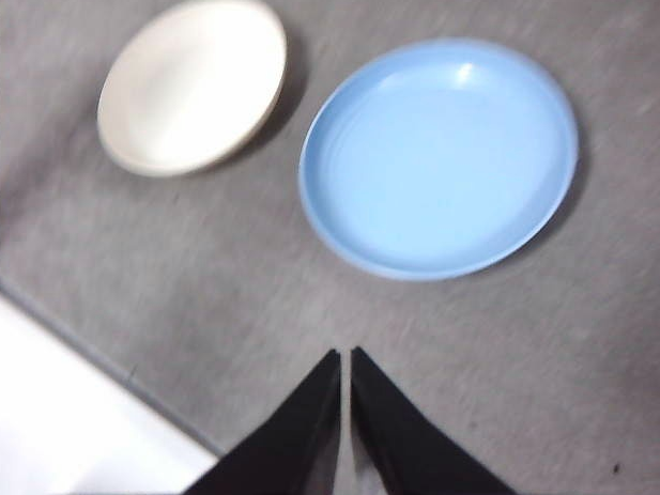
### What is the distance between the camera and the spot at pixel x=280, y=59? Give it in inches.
Roughly 17 in from the viewpoint.

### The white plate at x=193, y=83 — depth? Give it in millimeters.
485 mm, roughly.

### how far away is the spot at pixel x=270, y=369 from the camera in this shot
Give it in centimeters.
Estimated at 36 cm.

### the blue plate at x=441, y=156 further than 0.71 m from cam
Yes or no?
No.

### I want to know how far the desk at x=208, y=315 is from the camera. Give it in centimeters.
It's roughly 39 cm from the lens.

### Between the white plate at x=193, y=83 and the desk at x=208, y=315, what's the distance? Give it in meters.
Looks like 0.24 m.

